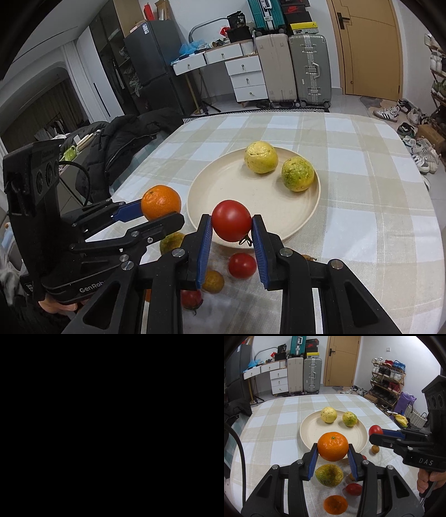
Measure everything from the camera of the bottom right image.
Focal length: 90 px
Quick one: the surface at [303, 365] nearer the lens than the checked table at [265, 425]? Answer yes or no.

No

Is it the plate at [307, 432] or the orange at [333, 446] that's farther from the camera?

When the plate at [307, 432] and the orange at [333, 446] are compared by camera distance, the farther is the plate.

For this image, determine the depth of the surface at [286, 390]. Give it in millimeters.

The distance from the camera to the surface at [286, 390] is 1394 mm.

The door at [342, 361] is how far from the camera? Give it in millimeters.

The door at [342, 361] sits 1806 mm from the camera.

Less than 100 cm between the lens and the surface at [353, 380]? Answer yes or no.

No

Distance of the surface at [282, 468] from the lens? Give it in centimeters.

Seen from the camera, the surface at [282, 468] lies at a depth of 6.7 cm.

